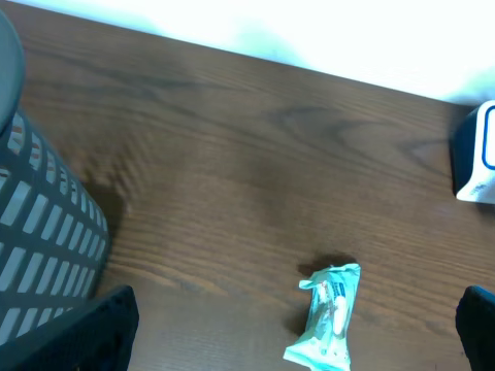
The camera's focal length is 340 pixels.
From the hand's current position, the grey basket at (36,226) is to the left.
The TCP, moving up or down in the tool frame to center on the mint-green plastic wipes packet, needs to go twenty-four centimetres down.
To reach the mint-green plastic wipes packet, the hand has to go right.
